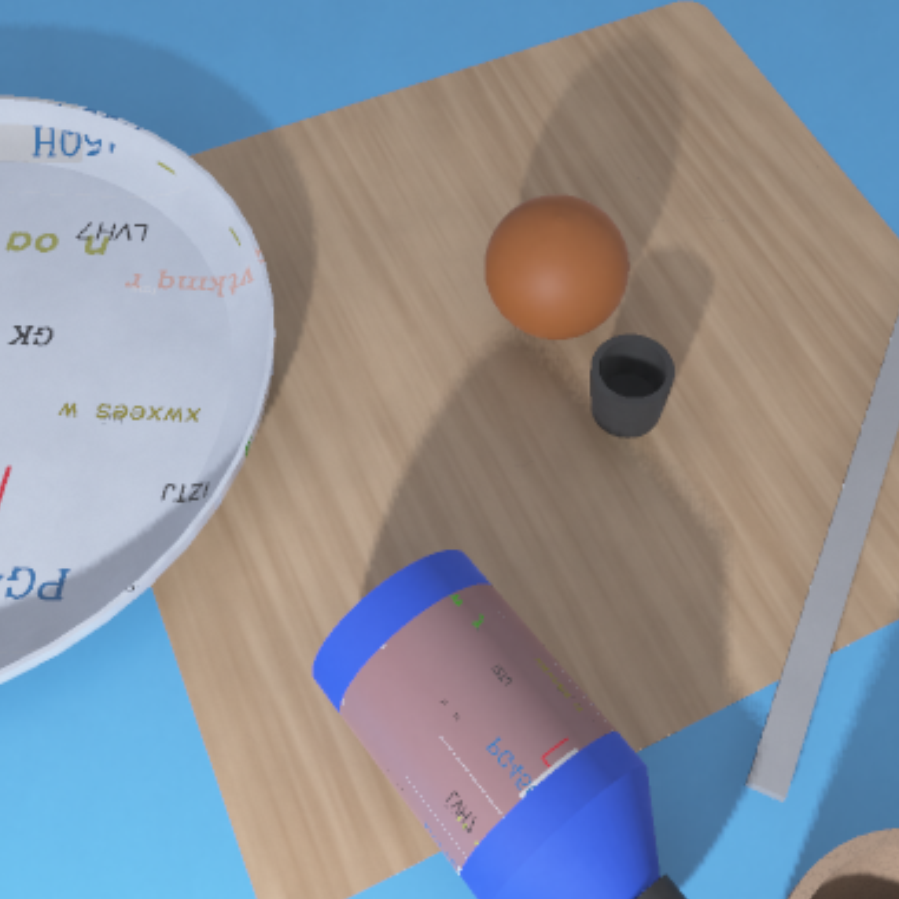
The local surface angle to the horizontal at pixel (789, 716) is 0°.
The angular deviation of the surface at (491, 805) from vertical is 59°.
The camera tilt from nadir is 29°.
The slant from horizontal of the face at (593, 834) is 35°.
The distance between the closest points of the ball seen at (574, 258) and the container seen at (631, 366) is 10 mm.
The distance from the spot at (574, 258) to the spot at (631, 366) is 52 mm.
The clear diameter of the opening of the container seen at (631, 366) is 25 mm.
